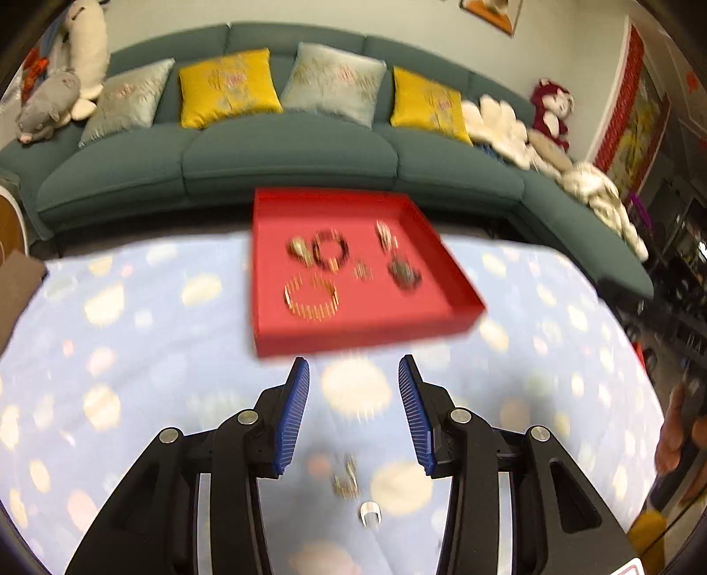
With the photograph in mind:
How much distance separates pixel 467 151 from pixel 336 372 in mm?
1155

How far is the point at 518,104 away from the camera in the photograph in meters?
1.325

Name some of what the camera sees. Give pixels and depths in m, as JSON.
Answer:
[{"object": "spotted cloth", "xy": [133, 354], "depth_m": 0.204}]

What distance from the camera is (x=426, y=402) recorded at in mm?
83

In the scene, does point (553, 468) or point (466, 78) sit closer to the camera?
point (553, 468)

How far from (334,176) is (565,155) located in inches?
63.37

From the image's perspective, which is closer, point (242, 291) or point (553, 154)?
point (242, 291)

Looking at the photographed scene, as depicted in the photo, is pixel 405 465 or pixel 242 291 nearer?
pixel 405 465

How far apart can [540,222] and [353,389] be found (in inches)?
45.87

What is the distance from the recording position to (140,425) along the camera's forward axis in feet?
0.539

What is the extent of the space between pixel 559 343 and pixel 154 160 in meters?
1.077

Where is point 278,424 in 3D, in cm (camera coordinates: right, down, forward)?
(-2.4, 3.9, 7.6)

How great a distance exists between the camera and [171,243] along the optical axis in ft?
1.028

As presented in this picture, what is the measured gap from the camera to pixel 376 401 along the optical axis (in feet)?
0.775

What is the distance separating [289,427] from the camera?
0.263 ft

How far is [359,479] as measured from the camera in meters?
0.185

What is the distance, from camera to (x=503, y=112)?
1.214 meters

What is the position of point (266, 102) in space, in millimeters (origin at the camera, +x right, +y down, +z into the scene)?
(-356, -785, 858)
